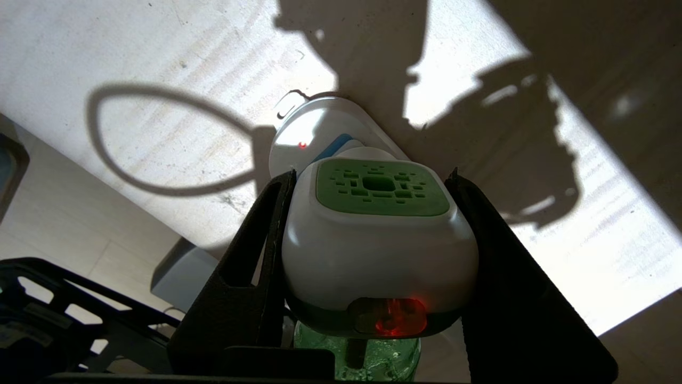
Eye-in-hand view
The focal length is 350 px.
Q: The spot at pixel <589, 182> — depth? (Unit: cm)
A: 18.2 cm
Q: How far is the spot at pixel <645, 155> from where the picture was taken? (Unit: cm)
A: 17.5 cm
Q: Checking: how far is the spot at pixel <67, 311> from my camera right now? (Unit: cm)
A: 35.4 cm
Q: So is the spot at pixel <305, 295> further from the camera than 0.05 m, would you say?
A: yes
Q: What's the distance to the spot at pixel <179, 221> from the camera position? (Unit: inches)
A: 8.1 in
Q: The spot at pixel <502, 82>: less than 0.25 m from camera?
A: yes
